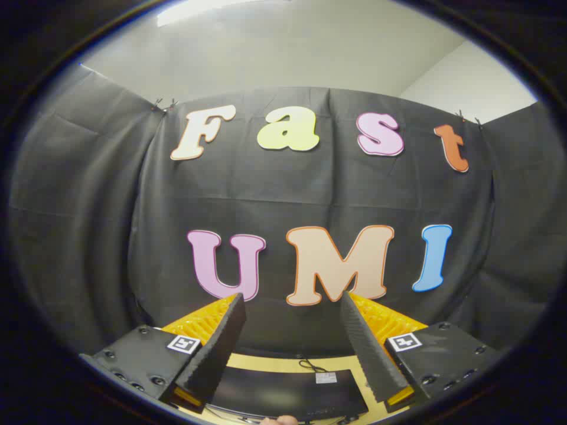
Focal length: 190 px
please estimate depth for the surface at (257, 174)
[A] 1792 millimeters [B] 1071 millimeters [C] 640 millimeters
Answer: [C] 640 millimeters
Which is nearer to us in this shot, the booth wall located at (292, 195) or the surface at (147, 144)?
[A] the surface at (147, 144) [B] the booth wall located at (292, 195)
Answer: [B] the booth wall located at (292, 195)
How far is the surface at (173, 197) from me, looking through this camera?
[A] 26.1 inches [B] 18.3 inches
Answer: [A] 26.1 inches
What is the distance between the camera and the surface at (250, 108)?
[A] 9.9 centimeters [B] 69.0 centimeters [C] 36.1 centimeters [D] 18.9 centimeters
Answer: [B] 69.0 centimeters
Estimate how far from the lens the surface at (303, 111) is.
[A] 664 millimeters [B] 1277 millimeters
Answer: [A] 664 millimeters
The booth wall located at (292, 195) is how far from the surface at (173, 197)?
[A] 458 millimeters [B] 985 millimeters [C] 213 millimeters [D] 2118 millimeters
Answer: [A] 458 millimeters
